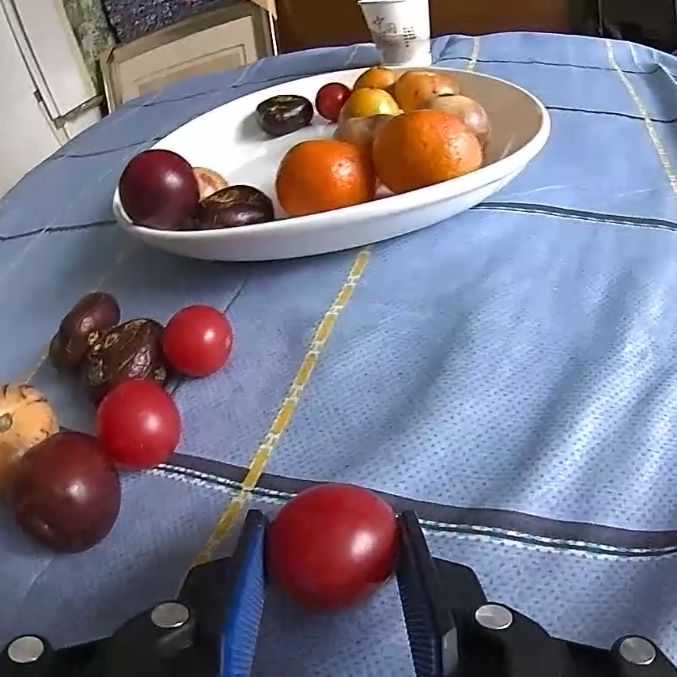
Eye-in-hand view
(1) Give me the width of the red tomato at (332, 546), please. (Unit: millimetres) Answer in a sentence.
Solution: The real-world width of the red tomato at (332, 546) is close to 32 mm.
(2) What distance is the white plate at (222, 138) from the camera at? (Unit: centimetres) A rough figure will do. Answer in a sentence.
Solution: The range from the camera to the white plate at (222, 138) is 32 cm.
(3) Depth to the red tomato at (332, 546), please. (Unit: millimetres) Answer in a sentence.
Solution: From where the picture was taken, the red tomato at (332, 546) is about 106 mm away.
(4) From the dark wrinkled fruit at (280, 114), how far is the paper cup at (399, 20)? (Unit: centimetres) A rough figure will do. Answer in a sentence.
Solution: The dark wrinkled fruit at (280, 114) and the paper cup at (399, 20) are 21 cm apart.
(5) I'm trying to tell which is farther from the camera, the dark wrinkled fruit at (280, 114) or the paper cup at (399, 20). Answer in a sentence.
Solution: Ranking the dark wrinkled fruit at (280, 114) and the paper cup at (399, 20) by depth, the farther comes out as the paper cup.
